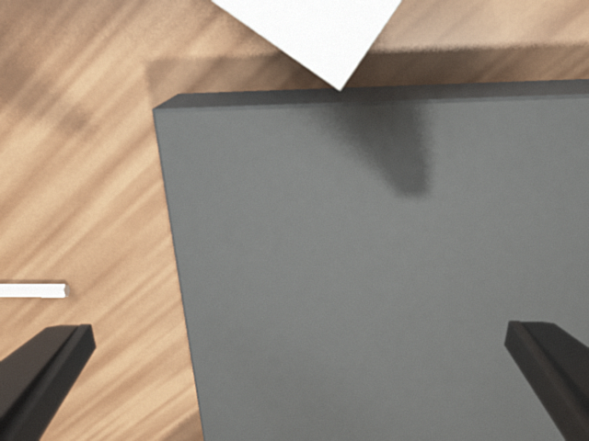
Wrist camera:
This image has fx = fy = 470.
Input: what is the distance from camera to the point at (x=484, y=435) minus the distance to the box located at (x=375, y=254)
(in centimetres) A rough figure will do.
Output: 2
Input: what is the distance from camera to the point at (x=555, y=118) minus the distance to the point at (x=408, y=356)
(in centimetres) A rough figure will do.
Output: -3
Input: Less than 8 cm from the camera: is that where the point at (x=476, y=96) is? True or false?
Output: false
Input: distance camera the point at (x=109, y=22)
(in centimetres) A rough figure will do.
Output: 12
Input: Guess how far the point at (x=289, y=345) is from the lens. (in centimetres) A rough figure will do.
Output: 13
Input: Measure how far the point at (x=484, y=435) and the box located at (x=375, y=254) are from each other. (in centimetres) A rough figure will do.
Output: 7
